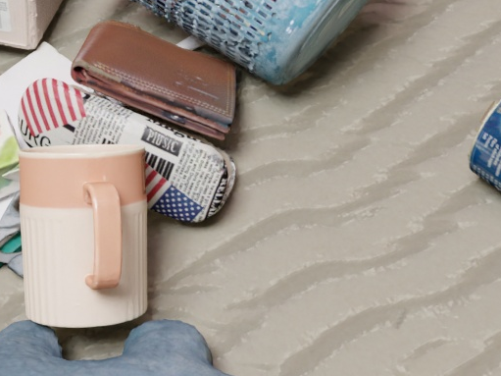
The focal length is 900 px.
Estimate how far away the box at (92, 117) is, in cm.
63.9
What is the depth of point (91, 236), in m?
0.522
